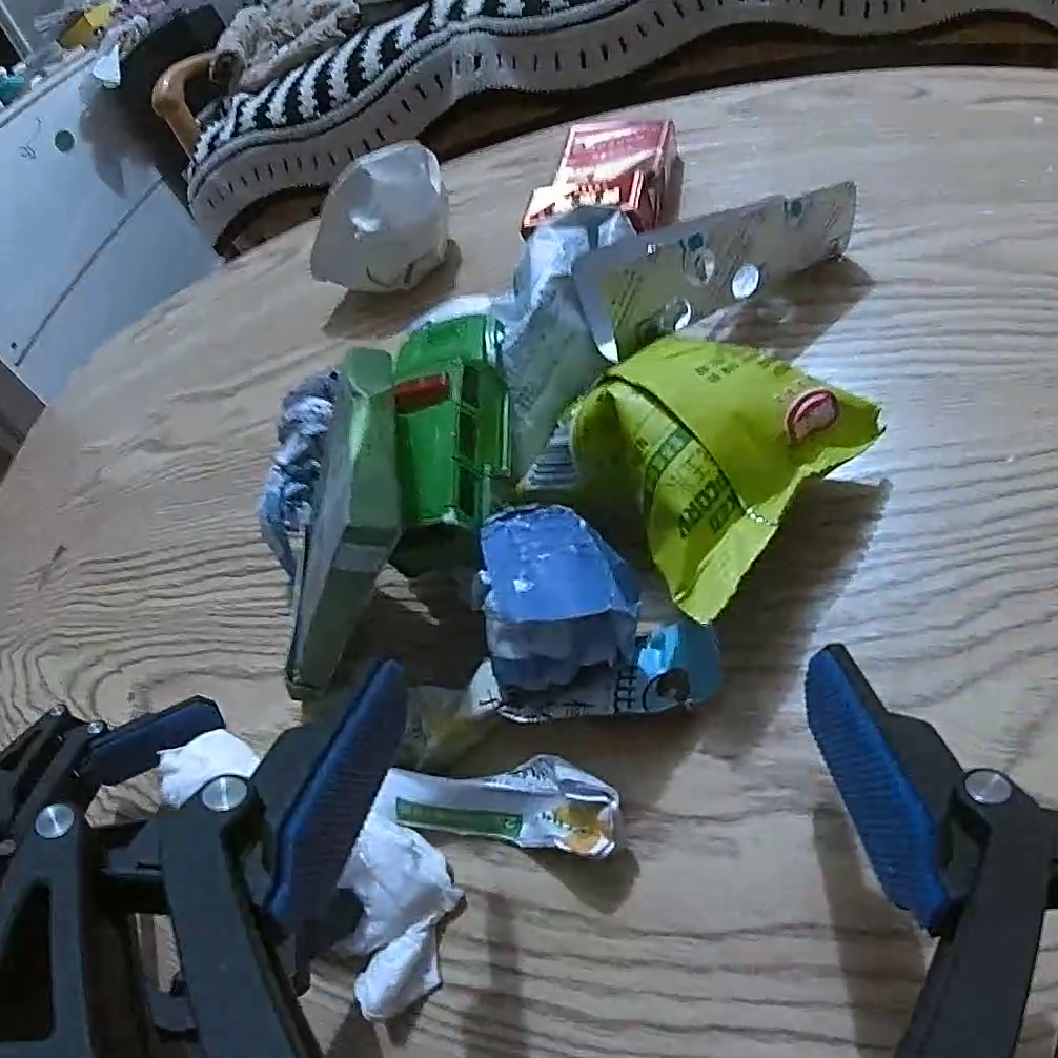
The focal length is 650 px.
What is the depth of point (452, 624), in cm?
19.3
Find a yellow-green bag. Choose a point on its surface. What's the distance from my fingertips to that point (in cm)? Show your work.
Where the fingertips would meet: pixel (614, 675), depth: about 12.9 cm
Yellow-green bag: pixel (711, 451), depth: about 14.2 cm
Ahead = object depth - fingertip depth = 14.2 - 12.9 = 1.3 cm
Right of the fingertips: about 2.2 cm
Down from the fingertips: about -4.7 cm
Total distance = sqrt(ahead^2 + right^2 + down^2) = sqrt(1.3^2 + 2.2^2 + (-4.7)^2) = 5.3 cm
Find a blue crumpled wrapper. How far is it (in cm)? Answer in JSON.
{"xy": [553, 598], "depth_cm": 13.0}
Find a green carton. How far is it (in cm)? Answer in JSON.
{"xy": [386, 484], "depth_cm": 13.1}
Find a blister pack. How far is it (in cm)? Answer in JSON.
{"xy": [711, 262], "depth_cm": 19.2}
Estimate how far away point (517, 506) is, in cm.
15.5
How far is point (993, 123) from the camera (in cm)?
25.7
